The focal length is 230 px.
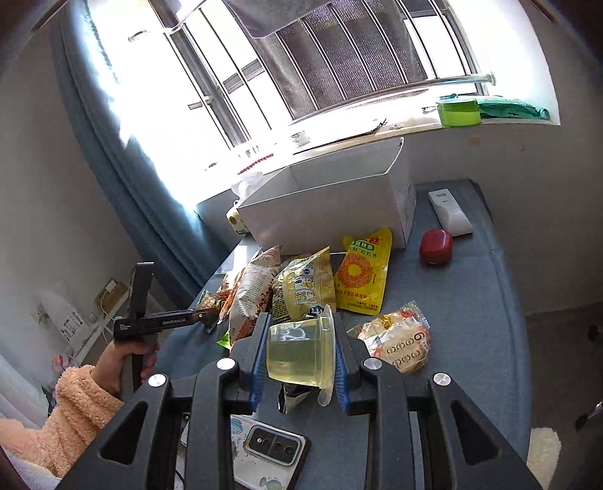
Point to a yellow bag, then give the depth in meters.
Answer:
(361, 279), 0.286 meters

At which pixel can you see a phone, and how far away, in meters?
(268, 452), 0.166 meters

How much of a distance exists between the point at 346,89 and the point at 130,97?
0.826 m

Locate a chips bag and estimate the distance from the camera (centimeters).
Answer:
(301, 287), 27.2 centimeters

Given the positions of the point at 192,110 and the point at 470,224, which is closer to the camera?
the point at 470,224

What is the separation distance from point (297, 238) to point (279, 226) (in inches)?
1.49

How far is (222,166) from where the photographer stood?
966 millimetres

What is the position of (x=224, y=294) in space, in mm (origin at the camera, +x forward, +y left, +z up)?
(426, 140, -66)

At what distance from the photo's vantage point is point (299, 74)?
0.722 meters

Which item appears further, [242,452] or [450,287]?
[450,287]

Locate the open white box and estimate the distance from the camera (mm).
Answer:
[331,210], 332 mm

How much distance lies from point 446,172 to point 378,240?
0.949 ft

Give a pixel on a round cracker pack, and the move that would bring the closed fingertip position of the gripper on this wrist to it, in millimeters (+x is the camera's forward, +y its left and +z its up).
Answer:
(395, 339), offset (72, -94, -40)

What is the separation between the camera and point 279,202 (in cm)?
36.7

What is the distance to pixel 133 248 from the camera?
0.918 m

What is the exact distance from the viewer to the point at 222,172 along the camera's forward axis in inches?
38.78

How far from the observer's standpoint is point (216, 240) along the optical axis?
841 mm

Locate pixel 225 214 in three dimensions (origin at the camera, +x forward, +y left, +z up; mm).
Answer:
(770, 251, 160)

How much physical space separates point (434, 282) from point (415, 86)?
0.789 meters

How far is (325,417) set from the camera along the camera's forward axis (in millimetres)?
188

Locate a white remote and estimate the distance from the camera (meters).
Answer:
(450, 212), 0.290 meters

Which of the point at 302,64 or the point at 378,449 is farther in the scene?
the point at 302,64

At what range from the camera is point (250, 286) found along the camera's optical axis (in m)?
0.297
